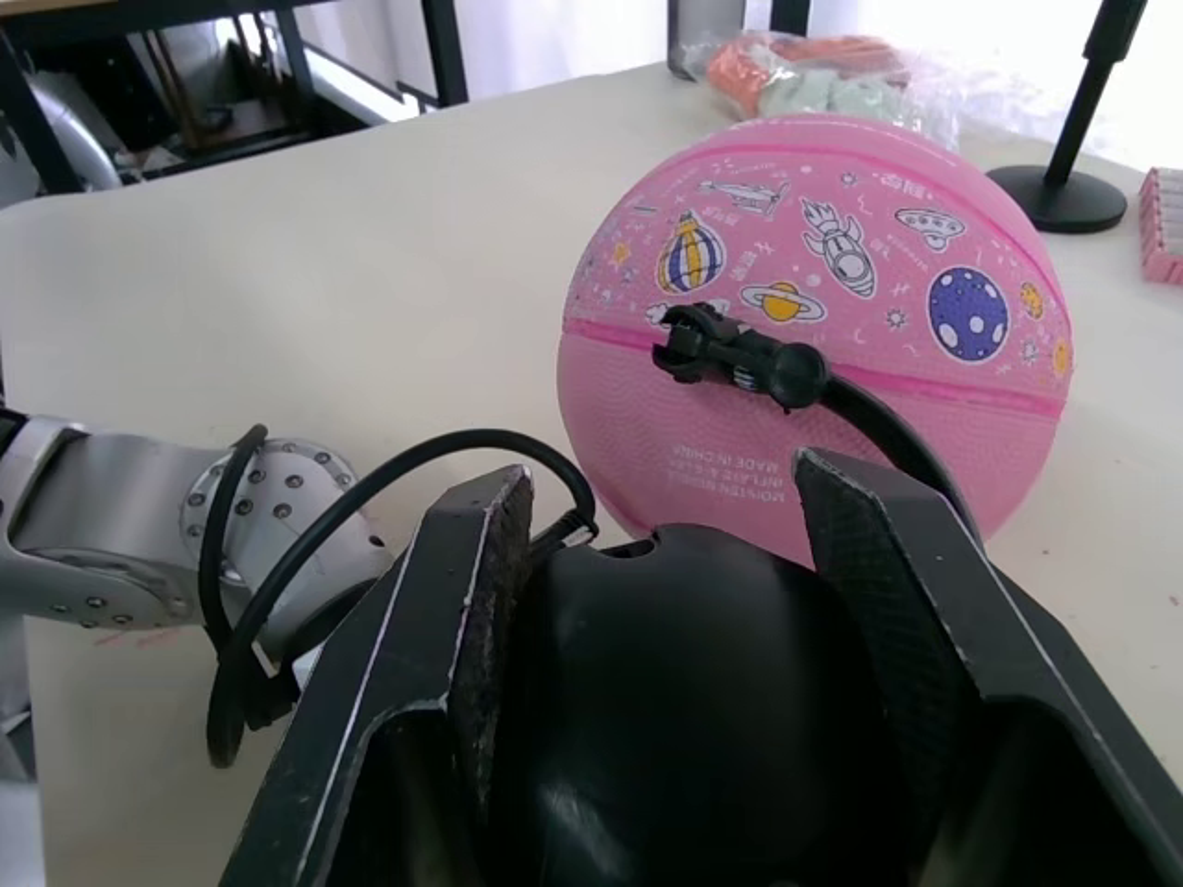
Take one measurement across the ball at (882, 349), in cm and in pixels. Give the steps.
Actual size ≈ 16.2 cm
Edges: (568, 296), (1069, 381)
Size in the image = √((1069 - 568)² + (381 - 296)²) = 508 px
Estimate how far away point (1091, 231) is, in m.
0.505
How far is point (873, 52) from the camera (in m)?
0.639
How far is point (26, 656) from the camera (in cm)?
29.1
